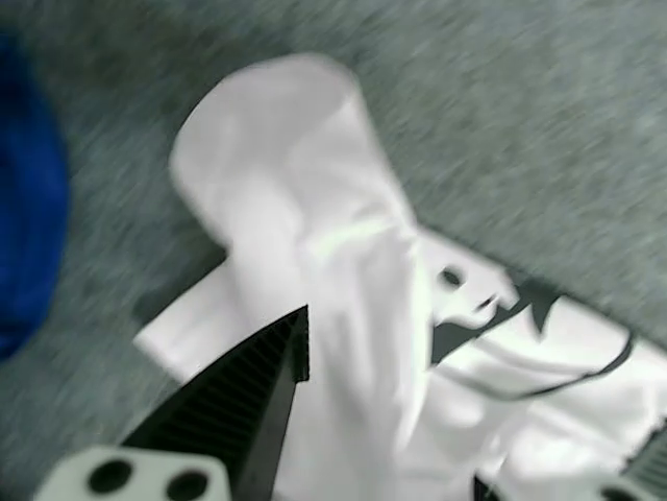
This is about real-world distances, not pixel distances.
Between the spot at pixel 24,288 and the spot at pixel 554,424, the distance is 9.2 inches.
Judging by eye, the spot at pixel 627,431 is 8.1 inches from the camera.
Comparing the spot at pixel 183,422 and the spot at pixel 24,288, the smaller distance from the camera belongs to the spot at pixel 183,422.
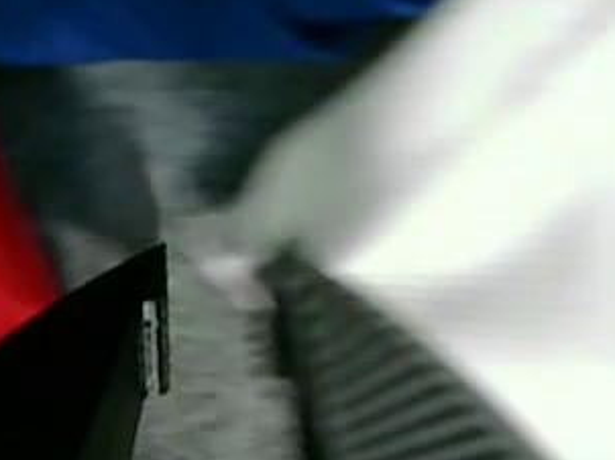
Between the spot at pixel 387,151 and the spot at pixel 351,326, the distance is 0.8 inches.
Judging by eye, the spot at pixel 290,216 is 4.6 inches from the camera.
